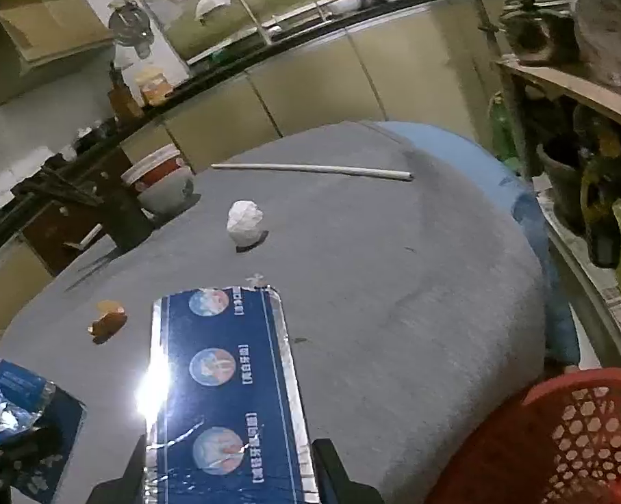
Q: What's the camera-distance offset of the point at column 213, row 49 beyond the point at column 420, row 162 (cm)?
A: 157.9
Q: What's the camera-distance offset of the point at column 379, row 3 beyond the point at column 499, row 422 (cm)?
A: 126.7
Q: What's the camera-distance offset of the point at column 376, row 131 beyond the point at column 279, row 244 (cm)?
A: 18.9
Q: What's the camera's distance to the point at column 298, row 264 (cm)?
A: 40.5
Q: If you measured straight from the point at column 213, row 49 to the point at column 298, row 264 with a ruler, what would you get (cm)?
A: 204.2
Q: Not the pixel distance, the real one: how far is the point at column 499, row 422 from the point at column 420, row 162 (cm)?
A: 31.0
